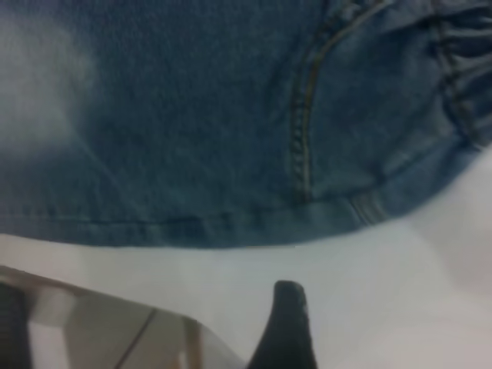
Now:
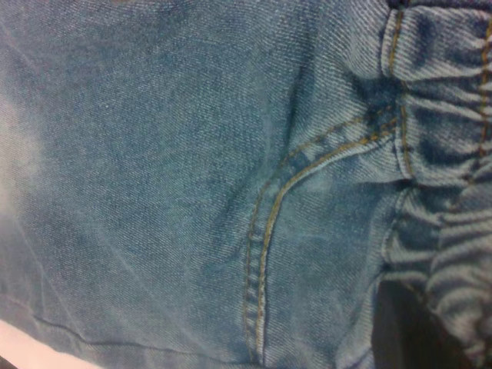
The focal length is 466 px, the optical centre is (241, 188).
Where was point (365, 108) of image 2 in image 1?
out of view
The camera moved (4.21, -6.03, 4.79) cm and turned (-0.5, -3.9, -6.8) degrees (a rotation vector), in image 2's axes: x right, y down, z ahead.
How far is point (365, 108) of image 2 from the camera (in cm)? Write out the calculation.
In image 1: out of view, so can't triangulate
Depth ≈ 14.9 cm
